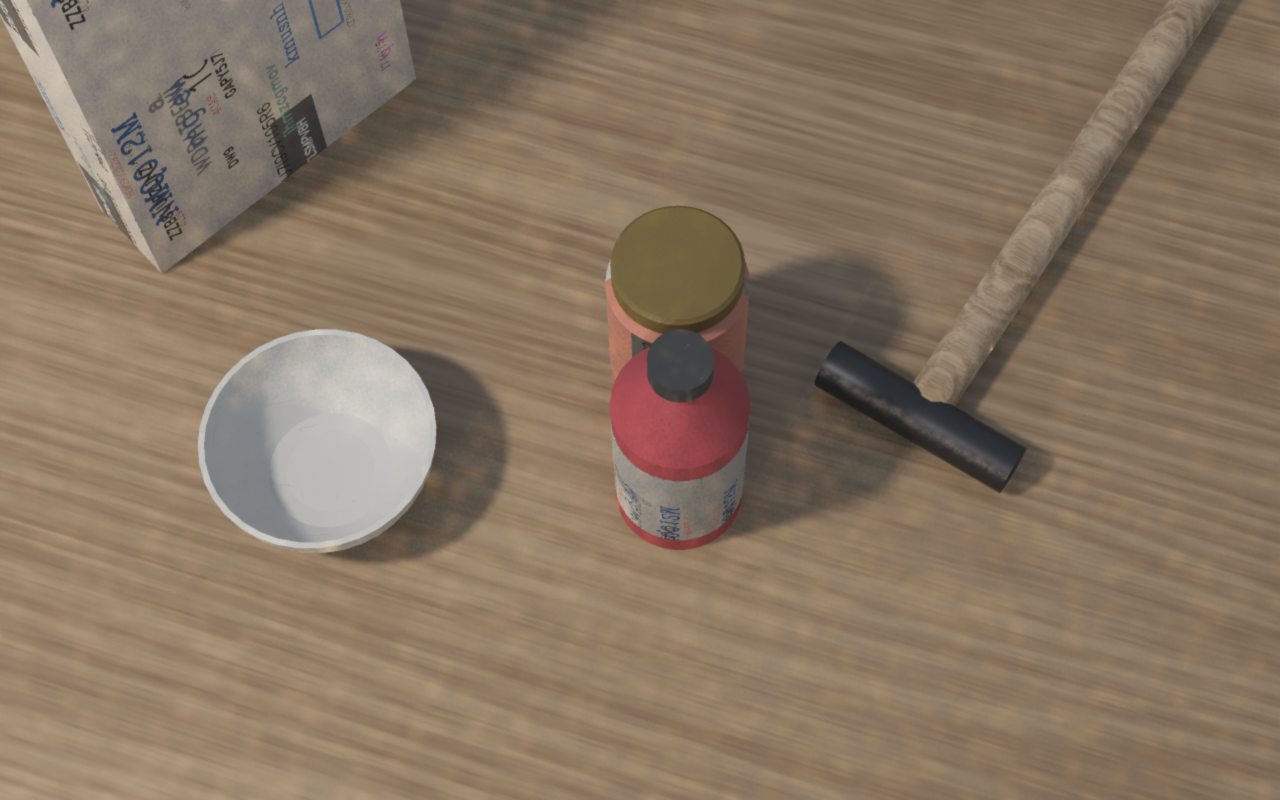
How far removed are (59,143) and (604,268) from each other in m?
0.316

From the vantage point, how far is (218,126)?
102.9 cm

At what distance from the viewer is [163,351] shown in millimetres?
1069

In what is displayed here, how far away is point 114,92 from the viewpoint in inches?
37.29

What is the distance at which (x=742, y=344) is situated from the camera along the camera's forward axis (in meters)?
1.006

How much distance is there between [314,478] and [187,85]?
0.208m

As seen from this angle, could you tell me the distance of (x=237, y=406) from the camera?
1.022 meters

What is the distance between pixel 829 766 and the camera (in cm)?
97.3

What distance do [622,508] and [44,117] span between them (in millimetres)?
407

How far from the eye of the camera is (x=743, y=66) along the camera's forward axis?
1138mm

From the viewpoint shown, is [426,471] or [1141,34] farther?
[1141,34]

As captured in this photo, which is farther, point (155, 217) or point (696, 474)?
point (155, 217)

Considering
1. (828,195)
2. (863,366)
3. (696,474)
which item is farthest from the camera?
(828,195)

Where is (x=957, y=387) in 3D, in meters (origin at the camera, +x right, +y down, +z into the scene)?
(0.163, -0.006, 1.031)

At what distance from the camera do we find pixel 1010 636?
998 mm

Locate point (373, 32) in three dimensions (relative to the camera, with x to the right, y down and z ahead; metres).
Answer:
(-0.142, -0.196, 1.072)

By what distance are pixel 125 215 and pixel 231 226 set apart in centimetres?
6.8
